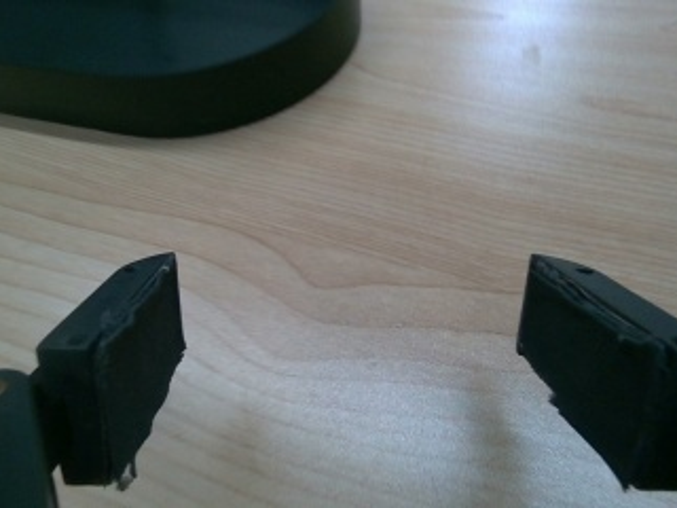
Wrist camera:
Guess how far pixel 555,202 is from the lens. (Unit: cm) about 15.7 cm
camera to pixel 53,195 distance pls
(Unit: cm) about 17.1 cm
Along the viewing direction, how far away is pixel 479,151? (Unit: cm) about 17.1 cm
